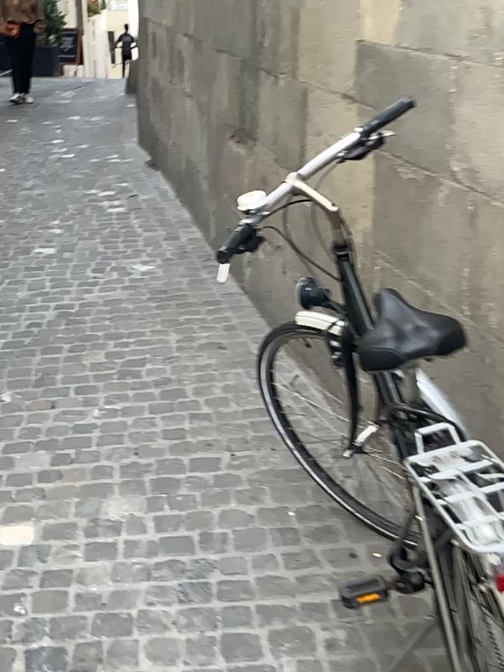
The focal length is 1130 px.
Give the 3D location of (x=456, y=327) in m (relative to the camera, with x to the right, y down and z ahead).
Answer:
(0.33, -0.02, 1.84)

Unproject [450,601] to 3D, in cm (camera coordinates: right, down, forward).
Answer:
(31, 42, 184)

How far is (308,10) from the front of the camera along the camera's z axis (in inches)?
149

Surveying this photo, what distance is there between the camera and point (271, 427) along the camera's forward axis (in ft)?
11.7

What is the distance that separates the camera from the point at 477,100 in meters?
2.59

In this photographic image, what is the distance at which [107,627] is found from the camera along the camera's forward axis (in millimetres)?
2600

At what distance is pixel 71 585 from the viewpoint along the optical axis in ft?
9.08

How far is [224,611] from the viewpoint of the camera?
2.65m

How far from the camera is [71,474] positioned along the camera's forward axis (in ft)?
10.9

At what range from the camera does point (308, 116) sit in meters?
3.82

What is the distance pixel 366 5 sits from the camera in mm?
3201

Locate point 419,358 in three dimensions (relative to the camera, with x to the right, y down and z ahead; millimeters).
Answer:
(260, 34, 1785)
